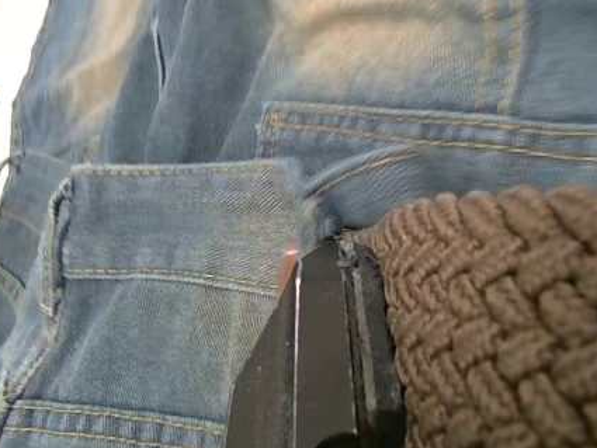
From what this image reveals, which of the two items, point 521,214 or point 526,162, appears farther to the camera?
point 526,162

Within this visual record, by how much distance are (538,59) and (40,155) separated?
293 millimetres

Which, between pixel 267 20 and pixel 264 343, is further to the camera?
pixel 267 20

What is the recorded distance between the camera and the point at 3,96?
516 millimetres

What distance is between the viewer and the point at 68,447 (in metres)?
0.164

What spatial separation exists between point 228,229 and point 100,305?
0.175 feet

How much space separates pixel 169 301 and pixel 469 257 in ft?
0.364

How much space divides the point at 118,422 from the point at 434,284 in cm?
12.2

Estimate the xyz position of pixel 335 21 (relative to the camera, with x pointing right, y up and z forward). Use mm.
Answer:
(11, 62, 167)

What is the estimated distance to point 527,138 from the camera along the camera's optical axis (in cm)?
11.9

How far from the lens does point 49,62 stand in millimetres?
373

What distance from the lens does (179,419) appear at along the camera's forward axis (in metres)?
0.146

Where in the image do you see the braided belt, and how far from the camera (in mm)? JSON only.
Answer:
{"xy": [594, 356], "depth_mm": 53}

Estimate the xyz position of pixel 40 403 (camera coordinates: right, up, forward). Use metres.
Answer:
(-0.078, -0.055, 0.173)

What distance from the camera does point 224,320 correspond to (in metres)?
0.142

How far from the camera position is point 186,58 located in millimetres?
200

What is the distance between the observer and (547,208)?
0.202 feet

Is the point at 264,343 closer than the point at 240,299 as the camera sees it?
Yes
